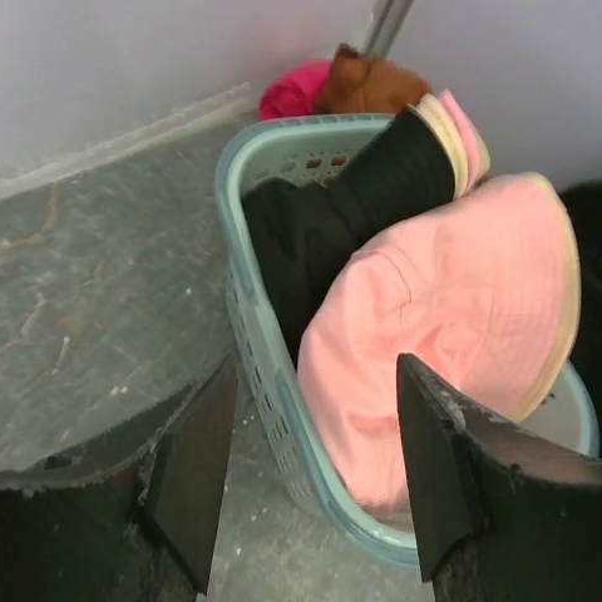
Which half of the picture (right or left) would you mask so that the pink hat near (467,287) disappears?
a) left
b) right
b)
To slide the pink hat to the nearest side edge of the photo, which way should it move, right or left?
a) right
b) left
a)
